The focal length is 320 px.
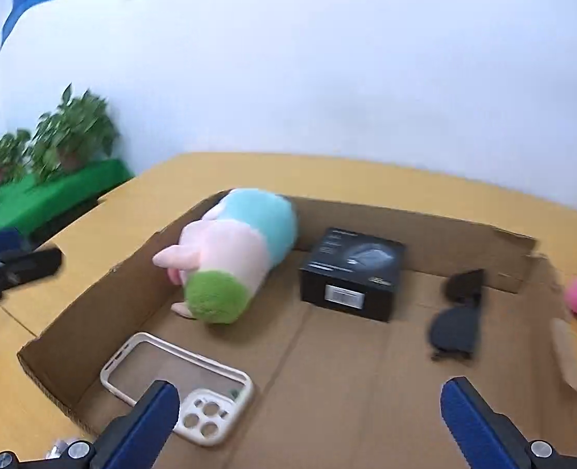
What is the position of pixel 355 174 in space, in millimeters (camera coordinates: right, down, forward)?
(158, -148, 749)

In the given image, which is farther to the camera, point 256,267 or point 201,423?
point 256,267

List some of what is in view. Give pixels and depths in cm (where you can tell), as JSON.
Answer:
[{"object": "black box", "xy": [355, 273], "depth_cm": 32.0}, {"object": "white phone case", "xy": [179, 390]}, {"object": "pastel plush toy", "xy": [236, 260], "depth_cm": 30.0}, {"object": "shallow cardboard tray", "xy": [360, 446], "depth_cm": 19.7}]

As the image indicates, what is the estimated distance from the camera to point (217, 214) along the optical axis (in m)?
0.346

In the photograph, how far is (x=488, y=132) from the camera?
2.227 feet

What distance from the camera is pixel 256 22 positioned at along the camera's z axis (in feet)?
2.502

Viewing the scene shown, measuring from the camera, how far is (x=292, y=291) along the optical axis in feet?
1.199

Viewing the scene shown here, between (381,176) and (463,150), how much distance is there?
0.825ft

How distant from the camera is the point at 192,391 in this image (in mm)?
247

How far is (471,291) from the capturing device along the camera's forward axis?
30.3 cm

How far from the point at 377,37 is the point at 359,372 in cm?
77.7

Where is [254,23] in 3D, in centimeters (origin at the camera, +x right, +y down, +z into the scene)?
(-10.5, -61.3, 76.7)

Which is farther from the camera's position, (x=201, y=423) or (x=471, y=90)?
(x=471, y=90)

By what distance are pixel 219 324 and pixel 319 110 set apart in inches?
27.27

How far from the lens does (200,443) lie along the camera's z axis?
20.1cm

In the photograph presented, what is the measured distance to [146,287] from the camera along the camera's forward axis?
329 millimetres

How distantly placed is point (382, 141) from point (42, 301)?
83.9cm

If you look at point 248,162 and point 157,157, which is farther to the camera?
point 157,157
